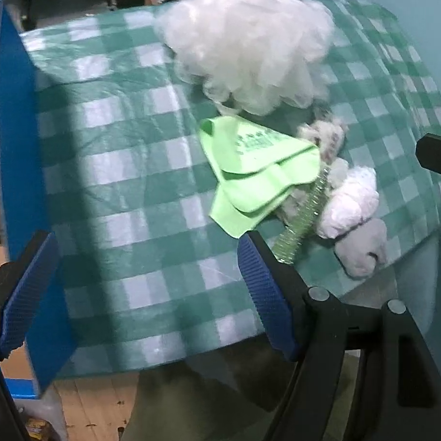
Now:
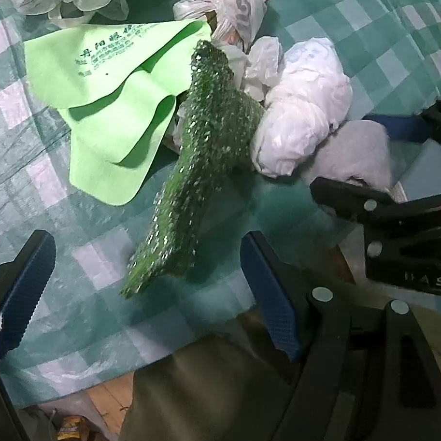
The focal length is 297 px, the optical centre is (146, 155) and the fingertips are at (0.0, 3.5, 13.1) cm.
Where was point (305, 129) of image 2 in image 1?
[349, 215]
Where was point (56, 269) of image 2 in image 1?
[183, 269]
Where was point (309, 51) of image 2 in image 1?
[362, 173]
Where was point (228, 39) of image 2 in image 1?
[322, 157]
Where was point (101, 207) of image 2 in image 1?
[225, 236]
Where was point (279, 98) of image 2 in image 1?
[340, 194]
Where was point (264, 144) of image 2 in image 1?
[326, 217]
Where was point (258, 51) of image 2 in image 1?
[335, 168]
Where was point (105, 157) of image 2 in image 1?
[237, 206]
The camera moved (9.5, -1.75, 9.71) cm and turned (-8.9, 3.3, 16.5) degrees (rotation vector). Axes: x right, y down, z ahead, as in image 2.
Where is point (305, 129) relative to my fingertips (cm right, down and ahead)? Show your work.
Match in image 1: (349, 215)
Lens distortion: too large to triangulate
Depth by eye ~ 13.5 cm
Right of the camera ~ 8.1 cm
Down from the camera ~ -1.3 cm
From the fingertips = (right, down, depth) - fingertips = (8.1, -1.3, 13.5) - (0.0, 3.5, 13.1) = (8.1, -4.8, 0.4) cm
Would the fingertips close on that exact spot? no
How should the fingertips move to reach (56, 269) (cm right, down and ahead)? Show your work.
Match in image 1: (183, 269)
Lens distortion: too large to triangulate
Depth by eye ~ 16.4 cm
Right of the camera ~ -5.4 cm
Down from the camera ~ 6.9 cm
From the fingertips = (right, down, depth) - fingertips = (-5.4, 6.9, 16.4) - (0.0, 3.5, 13.1) = (-5.4, 3.4, 3.3) cm
Would the fingertips close on that exact spot? no
